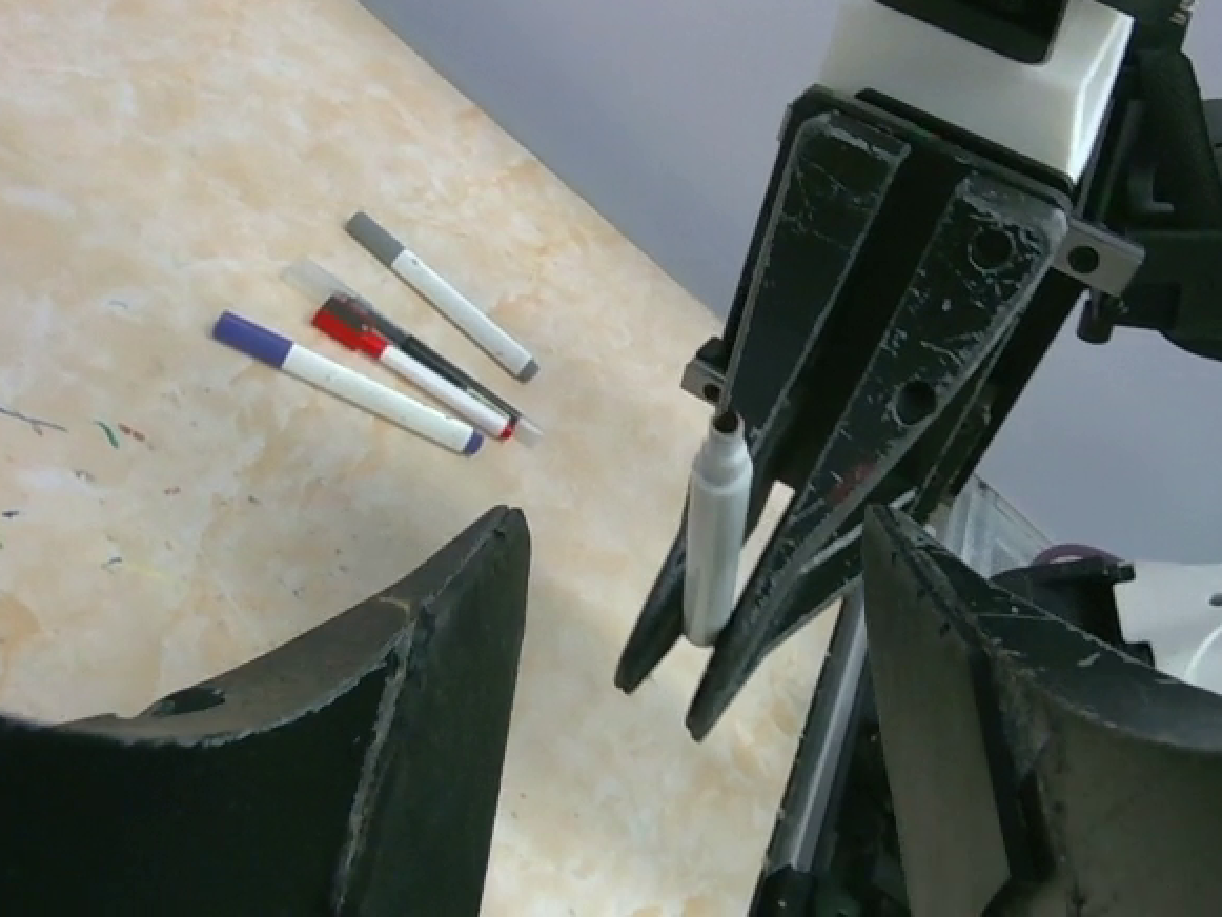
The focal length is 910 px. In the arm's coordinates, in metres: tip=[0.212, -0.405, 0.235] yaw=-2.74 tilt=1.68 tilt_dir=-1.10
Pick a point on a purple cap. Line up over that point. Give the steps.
Purple cap: pixel (249, 337)
Spot straight below the gripper: below the image
Error right in the image ≈ -0.093 m
Error up in the image ≈ 0.206 m
Image right, in the arm's axes = (cos(yaw), sin(yaw)) = (cos(-2.74), sin(-2.74)) = (-0.920, -0.391)
Image up, in the arm's axes = (-sin(yaw), cos(yaw)) = (0.391, -0.920)
Move = error right × image right + error up × image up = -0.093 × (-0.920, -0.391) + 0.206 × (0.391, -0.920) = (0.166, -0.153) m
New position = tip + move = (0.212, -0.405) + (0.166, -0.153) = (0.378, -0.558) m
Length of the move = √(0.166² + (-0.153)²) = 0.226 m
Lined up before moving (within 0.02 m)? 0.226 ≥ 0.02, so no
